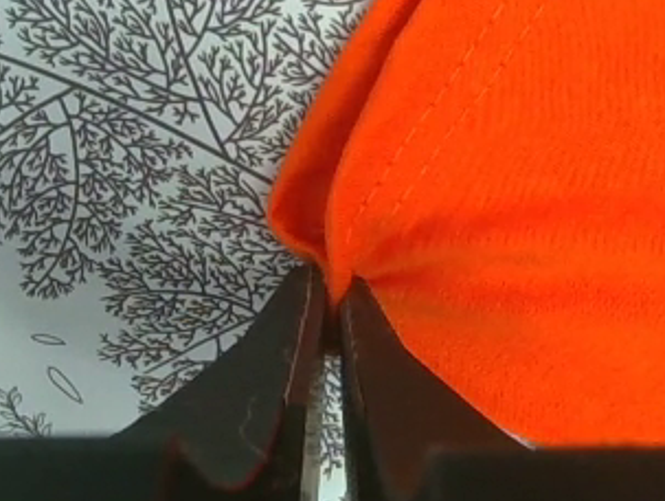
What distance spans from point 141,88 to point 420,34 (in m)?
0.045

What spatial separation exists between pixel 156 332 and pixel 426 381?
0.073 meters

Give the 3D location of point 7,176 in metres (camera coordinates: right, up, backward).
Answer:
(-0.054, 0.012, -0.144)

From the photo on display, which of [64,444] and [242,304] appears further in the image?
[242,304]

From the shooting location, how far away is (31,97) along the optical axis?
138 mm

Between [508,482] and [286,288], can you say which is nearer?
[508,482]

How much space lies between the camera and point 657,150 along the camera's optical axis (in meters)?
0.139

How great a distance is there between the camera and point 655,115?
0.449ft

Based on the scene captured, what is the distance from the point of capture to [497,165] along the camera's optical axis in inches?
5.49

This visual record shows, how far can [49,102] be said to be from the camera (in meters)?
0.138

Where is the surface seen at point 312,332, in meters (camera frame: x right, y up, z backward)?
(-0.003, -0.011, -0.117)

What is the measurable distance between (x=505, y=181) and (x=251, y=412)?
0.070 metres

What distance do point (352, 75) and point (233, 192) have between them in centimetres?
2.8

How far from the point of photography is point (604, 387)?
0.160 meters

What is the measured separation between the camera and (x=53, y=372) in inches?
6.30

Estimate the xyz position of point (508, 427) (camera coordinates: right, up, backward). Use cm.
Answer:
(3.3, -3.3, -16.3)

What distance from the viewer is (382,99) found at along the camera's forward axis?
136mm

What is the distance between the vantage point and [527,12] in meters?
0.131

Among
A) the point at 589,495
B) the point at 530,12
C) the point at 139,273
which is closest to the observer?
the point at 589,495

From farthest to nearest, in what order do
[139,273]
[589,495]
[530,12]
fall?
[139,273], [530,12], [589,495]

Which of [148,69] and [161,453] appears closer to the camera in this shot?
[161,453]

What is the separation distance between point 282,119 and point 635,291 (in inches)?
2.66
